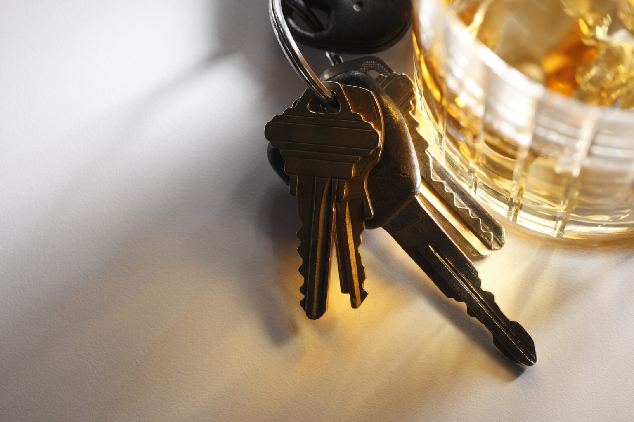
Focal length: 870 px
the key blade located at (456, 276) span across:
0.4 in.
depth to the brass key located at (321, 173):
7.5 in.
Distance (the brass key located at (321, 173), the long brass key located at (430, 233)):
1.1 in.
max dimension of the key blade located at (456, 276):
1.8 in.
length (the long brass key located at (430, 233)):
3.0 in.
